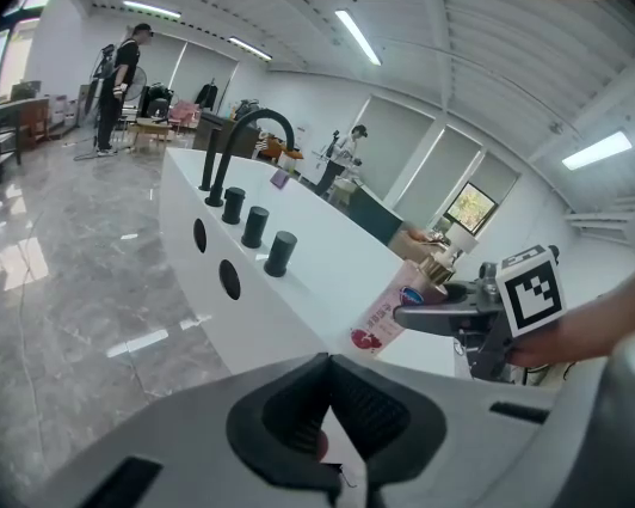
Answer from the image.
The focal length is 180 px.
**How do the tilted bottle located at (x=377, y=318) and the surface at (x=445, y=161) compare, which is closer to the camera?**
tilted bottle located at (x=377, y=318)

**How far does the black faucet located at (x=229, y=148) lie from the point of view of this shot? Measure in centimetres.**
42.4

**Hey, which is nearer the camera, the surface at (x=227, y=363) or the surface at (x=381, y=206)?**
surface at (x=227, y=363)

